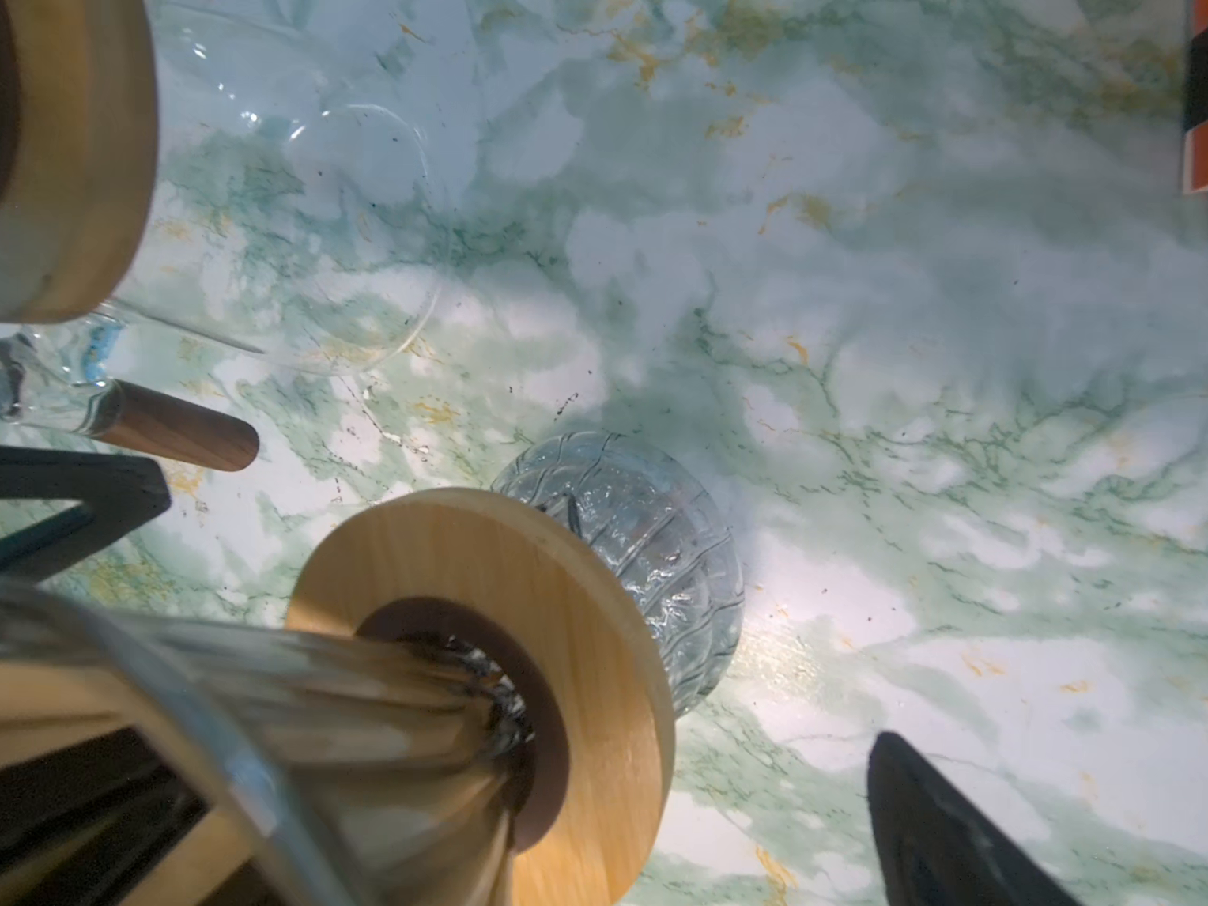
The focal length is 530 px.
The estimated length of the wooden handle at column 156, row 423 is 5.9cm.
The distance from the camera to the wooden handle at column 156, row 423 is 18.6cm.
